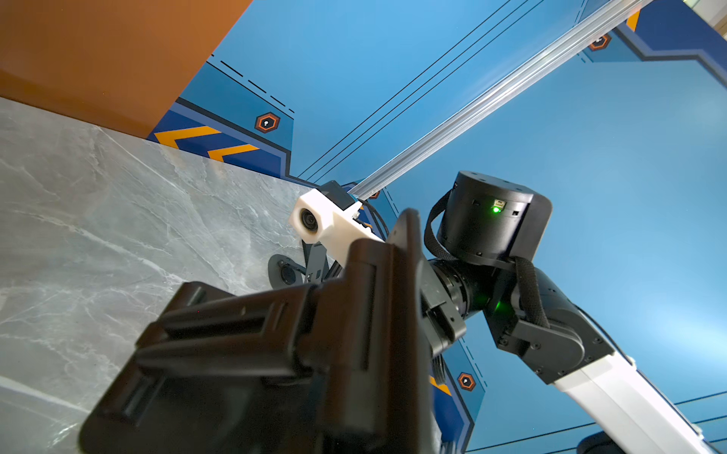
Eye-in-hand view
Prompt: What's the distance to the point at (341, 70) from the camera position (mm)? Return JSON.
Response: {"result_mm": 428}

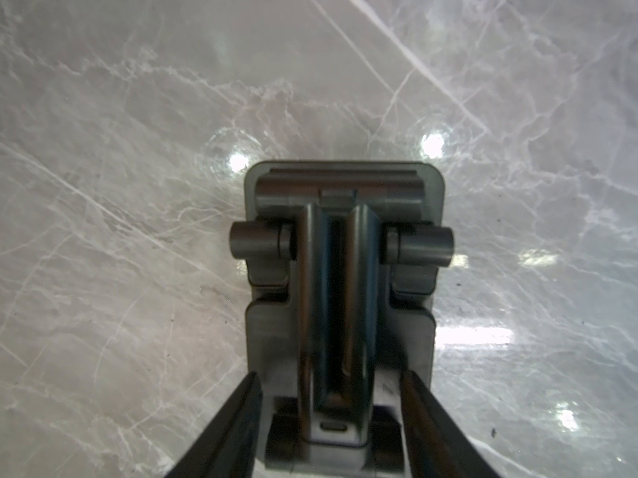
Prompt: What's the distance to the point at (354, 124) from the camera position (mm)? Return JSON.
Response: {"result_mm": 94}

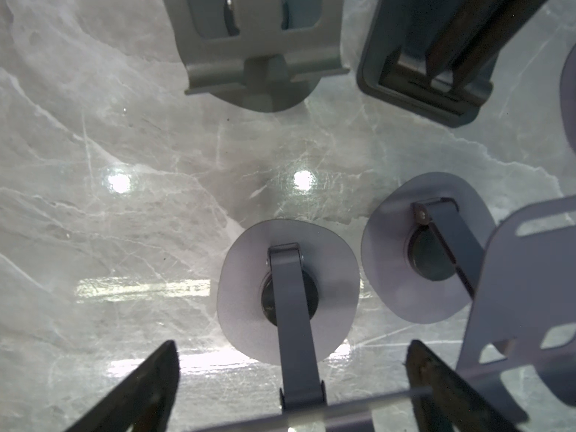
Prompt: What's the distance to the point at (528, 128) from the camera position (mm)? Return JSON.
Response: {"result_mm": 147}

